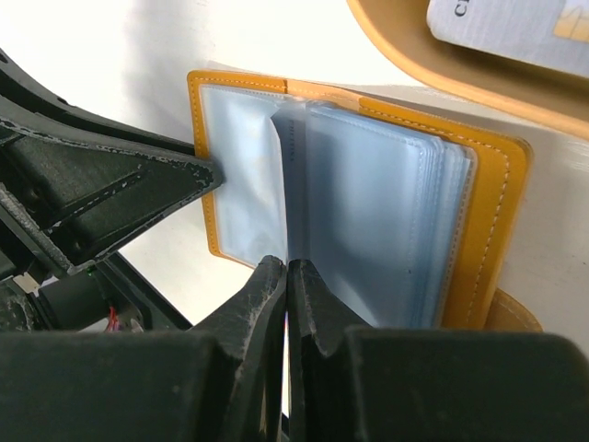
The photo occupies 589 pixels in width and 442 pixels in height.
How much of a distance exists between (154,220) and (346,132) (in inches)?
4.22

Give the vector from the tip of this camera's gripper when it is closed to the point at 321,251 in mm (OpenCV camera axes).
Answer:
(14, -5, 16)

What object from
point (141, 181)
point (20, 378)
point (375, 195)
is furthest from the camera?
point (141, 181)

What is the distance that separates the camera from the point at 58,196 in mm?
174

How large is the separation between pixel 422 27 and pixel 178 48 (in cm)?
15.5

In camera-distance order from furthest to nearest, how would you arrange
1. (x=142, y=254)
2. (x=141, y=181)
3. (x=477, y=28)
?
(x=142, y=254) → (x=141, y=181) → (x=477, y=28)

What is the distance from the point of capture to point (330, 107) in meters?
0.142

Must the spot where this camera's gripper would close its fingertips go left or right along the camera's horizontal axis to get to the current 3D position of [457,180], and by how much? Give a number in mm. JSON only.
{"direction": "right", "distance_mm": 50}

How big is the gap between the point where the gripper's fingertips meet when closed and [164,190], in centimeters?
7.8

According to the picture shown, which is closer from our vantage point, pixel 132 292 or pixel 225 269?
pixel 225 269

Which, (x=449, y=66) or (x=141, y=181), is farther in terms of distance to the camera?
(x=141, y=181)

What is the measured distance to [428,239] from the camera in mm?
128

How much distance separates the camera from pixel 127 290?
41.1 centimetres

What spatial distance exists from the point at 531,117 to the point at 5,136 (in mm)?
182

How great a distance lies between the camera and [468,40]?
0.077 metres

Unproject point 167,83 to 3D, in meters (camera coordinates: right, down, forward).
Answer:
(-0.072, -0.078, 0.223)

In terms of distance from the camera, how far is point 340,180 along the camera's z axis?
0.477ft

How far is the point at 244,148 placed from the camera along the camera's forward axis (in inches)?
7.18

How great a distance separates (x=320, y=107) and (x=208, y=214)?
10.4cm

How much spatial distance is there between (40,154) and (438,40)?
0.523ft

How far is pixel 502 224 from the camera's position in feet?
0.367

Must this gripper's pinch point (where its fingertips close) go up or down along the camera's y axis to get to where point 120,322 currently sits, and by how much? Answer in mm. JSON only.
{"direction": "down", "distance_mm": 101}

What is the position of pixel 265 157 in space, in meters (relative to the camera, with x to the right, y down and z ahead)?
(-0.013, -0.028, 0.174)

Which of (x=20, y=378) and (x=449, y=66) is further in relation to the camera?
(x=449, y=66)

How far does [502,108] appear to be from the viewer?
0.069 m

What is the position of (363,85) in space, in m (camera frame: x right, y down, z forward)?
(0.023, -0.047, 0.136)

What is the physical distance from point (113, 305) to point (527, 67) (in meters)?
0.460
